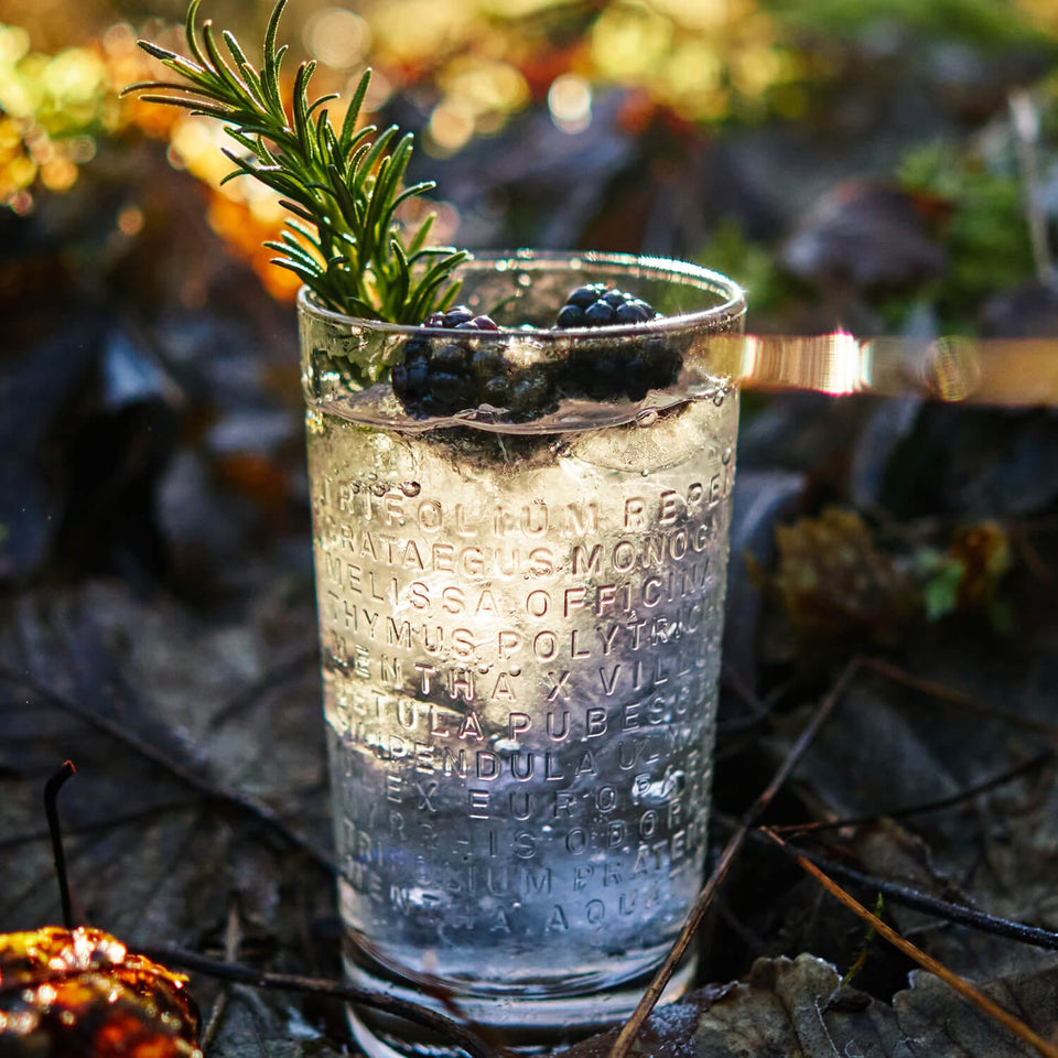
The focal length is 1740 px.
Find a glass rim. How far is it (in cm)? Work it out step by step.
Location: (575, 265)
Endpoints: (298, 308), (744, 291)
Size in pixels = sqrt((744 - 298)^2 + (308 - 291)^2) = 446 px
Actual size ≈ 8.0 cm
Distance from the camera = focal length * actual size / size in pixels = 1740 * 8.0 / 446 = 31.2 cm
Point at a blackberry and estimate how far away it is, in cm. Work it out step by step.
Location: (467, 371)
Endpoints: (395, 365), (553, 385)
Size in pixels = sqrt((553 - 395)^2 + (385 - 365)^2) = 159 px
Actual size ≈ 2.5 cm
Distance from the camera = focal length * actual size / size in pixels = 1740 * 2.5 / 159 = 27.4 cm
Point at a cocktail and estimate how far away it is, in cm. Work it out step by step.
Location: (495, 571)
Endpoints: (279, 0), (580, 1026)
Size in pixels = sqrt((580 - 279)^2 + (1026 - 0)^2) = 1069 px
Actual size ≈ 18.1 cm
Distance from the camera = focal length * actual size / size in pixels = 1740 * 18.1 / 1069 = 29.5 cm
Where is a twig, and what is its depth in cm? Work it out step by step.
Location: (1032, 179)
Endpoints: (1021, 90), (1045, 284)
Size in pixels = sqrt((1045 - 1021)^2 + (284 - 90)^2) = 195 px
Actual size ≈ 5.9 cm
Distance from the camera = focal length * actual size / size in pixels = 1740 * 5.9 / 195 = 52.6 cm
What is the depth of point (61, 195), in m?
0.477
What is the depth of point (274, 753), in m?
0.392
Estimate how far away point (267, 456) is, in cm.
49.8
